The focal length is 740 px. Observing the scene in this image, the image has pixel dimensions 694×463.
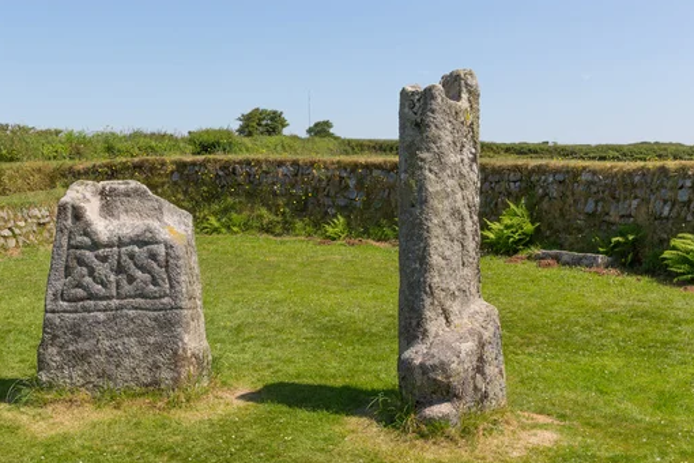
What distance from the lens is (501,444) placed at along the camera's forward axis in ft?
20.2

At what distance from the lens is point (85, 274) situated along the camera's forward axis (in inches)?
282

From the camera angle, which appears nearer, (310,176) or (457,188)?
(457,188)

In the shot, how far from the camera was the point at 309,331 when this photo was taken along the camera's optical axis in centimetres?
1012

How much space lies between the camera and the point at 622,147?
28193 millimetres

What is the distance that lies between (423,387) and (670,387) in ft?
10.5

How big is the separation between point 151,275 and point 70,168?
18183 mm

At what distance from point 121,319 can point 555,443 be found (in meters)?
4.16

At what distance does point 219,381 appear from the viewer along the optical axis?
25.5ft

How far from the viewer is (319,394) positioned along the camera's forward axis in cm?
746

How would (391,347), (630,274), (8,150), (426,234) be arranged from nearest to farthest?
1. (426,234)
2. (391,347)
3. (630,274)
4. (8,150)

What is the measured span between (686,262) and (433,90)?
31.0ft

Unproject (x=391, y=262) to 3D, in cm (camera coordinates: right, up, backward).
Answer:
(97, -67, -1628)

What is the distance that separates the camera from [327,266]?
51.7 ft

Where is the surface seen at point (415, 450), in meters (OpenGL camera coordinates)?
(0.56, -1.77, -5.99)

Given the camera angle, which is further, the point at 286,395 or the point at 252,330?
the point at 252,330

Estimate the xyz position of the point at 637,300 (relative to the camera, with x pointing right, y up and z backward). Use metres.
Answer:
(4.67, -1.11, -12.04)

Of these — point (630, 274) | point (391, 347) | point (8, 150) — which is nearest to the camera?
point (391, 347)

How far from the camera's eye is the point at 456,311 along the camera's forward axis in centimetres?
652

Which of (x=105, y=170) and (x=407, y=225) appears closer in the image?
(x=407, y=225)

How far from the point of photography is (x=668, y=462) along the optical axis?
590 centimetres

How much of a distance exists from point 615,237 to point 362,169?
7403 mm

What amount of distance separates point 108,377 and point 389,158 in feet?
47.1
